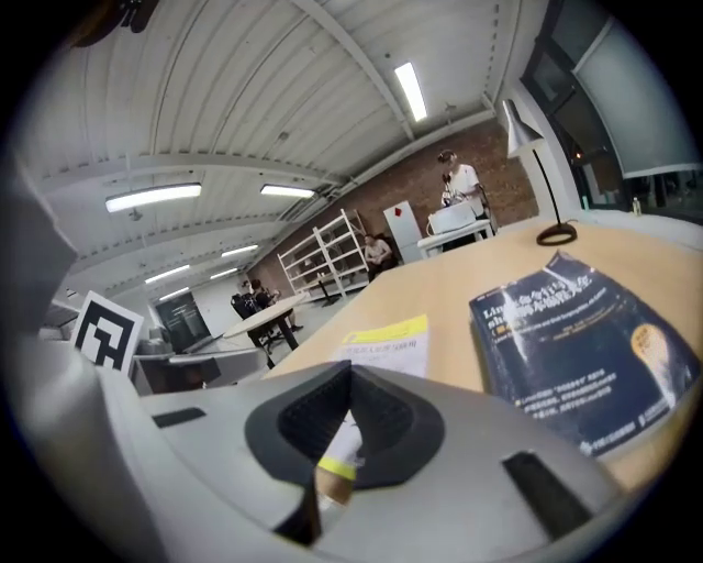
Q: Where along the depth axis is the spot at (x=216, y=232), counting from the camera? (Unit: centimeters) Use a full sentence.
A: The camera sees the spot at (x=216, y=232) at a depth of 334.4 cm.
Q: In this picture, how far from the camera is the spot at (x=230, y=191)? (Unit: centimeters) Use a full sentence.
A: The camera sees the spot at (x=230, y=191) at a depth of 231.2 cm.
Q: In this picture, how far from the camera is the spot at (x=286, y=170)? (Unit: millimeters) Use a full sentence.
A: The depth of the spot at (x=286, y=170) is 2360 mm.
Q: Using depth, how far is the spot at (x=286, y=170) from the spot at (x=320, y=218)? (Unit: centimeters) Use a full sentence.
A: The spot at (x=286, y=170) and the spot at (x=320, y=218) sit about 233.0 cm from each other.
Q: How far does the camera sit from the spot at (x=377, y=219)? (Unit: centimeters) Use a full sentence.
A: Looking through the camera, the spot at (x=377, y=219) is about 386.8 cm away.
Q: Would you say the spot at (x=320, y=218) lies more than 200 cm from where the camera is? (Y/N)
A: Y
